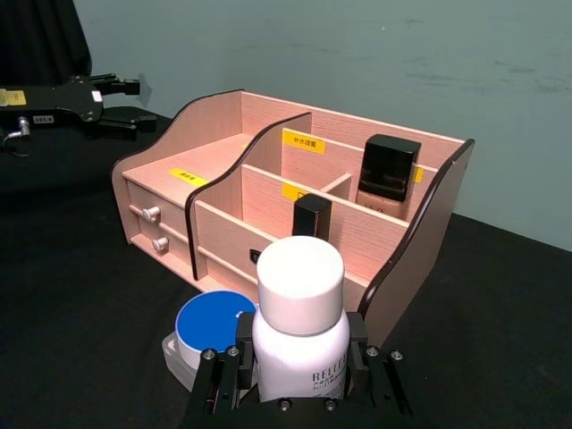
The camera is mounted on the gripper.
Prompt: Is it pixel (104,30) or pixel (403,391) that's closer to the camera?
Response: pixel (403,391)

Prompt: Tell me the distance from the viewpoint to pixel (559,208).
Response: 16.0 inches

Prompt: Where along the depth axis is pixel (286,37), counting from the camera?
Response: 21.2 inches

